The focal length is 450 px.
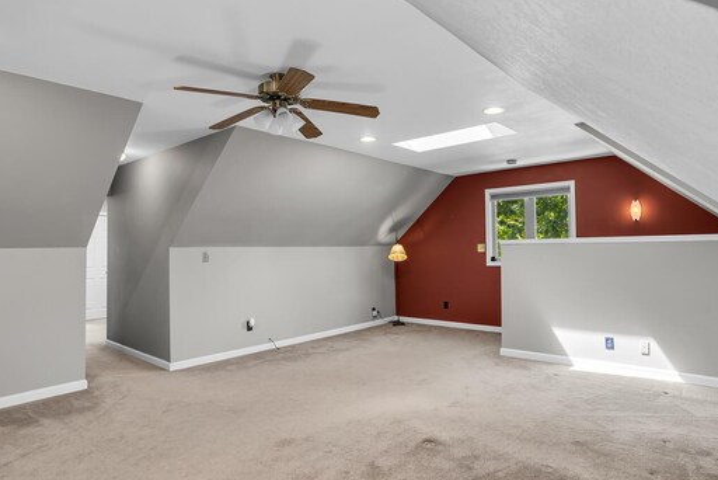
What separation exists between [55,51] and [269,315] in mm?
3830

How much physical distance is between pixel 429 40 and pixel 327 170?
9.87 ft

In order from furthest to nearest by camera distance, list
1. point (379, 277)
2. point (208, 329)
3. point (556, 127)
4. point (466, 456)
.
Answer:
point (379, 277), point (208, 329), point (556, 127), point (466, 456)

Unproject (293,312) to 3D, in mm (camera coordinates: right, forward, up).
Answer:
(-869, 6211, -979)

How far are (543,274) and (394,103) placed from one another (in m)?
2.60

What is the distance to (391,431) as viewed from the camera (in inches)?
123

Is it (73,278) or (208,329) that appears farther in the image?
(208,329)

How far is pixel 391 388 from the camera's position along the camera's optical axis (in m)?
4.13

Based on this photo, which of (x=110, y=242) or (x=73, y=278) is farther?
(x=110, y=242)

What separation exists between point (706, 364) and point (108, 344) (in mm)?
6900

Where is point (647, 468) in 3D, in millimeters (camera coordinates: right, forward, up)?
(1652, 2476, -1305)

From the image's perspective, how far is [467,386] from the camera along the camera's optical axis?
4080mm

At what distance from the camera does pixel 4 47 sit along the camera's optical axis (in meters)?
2.71

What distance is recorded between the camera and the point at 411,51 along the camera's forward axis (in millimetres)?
2669

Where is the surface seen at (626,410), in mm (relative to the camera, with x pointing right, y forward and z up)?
(2062, 3346, -1314)

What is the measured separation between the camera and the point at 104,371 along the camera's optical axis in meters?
5.03

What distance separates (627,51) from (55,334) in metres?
4.97

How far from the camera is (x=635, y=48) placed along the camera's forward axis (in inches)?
26.8

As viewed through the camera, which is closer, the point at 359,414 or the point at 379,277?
the point at 359,414

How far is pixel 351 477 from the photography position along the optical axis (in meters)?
2.52

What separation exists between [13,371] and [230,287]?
2.12 m

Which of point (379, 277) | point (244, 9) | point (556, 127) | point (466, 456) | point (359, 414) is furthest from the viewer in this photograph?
point (379, 277)

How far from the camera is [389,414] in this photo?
345 centimetres
